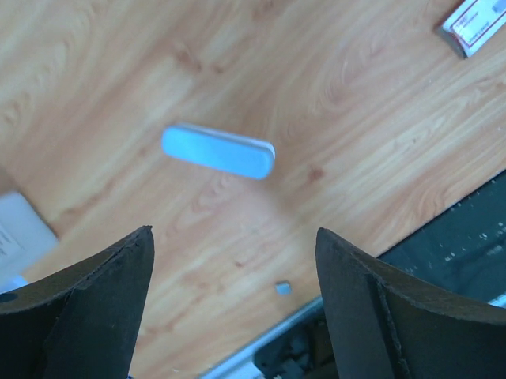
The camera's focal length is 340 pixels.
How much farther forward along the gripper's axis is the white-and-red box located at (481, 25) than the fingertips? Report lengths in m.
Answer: roughly 0.216 meters
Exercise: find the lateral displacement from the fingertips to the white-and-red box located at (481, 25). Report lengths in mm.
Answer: right: 211 millimeters
